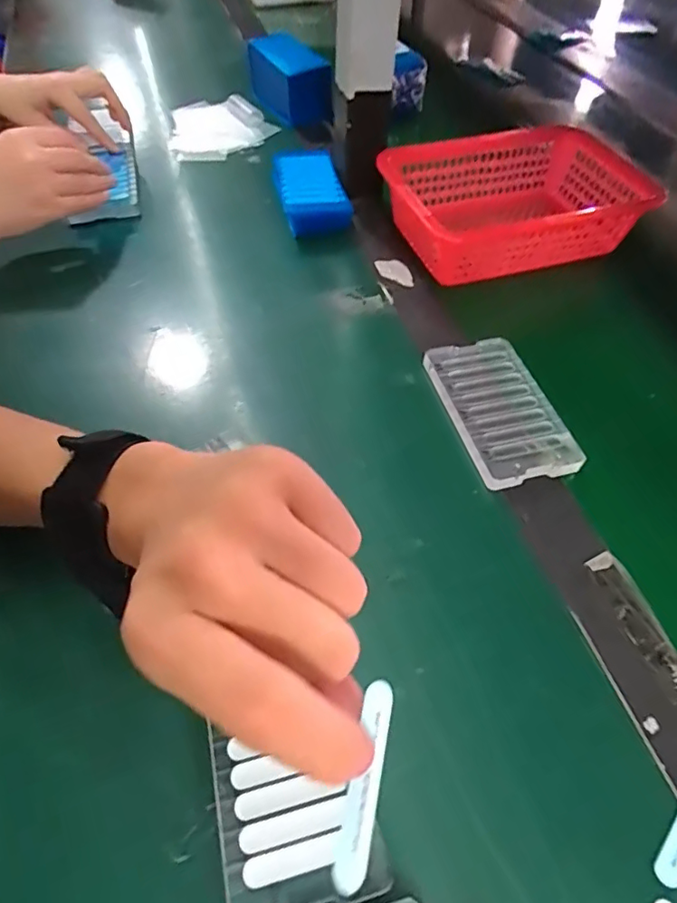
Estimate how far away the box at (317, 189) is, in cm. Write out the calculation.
Opposite edges: (294, 151), (323, 235)
Real size ≈ 8.7 cm
Size in the image = √((323 - 294)² + (235 - 151)²) = 89 px
Focal length ≈ 540 px
Distance = focal length · real size / size in the image = 540 · 8.7 / 89 = 52.8 cm
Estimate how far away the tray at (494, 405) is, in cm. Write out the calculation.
Opposite edges: (480, 340), (556, 478)
Real size ≈ 11.1 cm
Size in the image = √((556 - 480)² + (478 - 340)²) = 158 px
Distance = focal length · real size / size in the image = 540 · 11.1 / 158 = 37.9 cm
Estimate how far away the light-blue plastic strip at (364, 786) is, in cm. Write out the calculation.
Opposite edges: (381, 679), (344, 897)
Real size ≈ 6.3 cm
Size in the image = √((381 - 344)² + (897 - 679)²) = 221 px
Distance = focal length · real size / size in the image = 540 · 6.3 / 221 = 15.4 cm
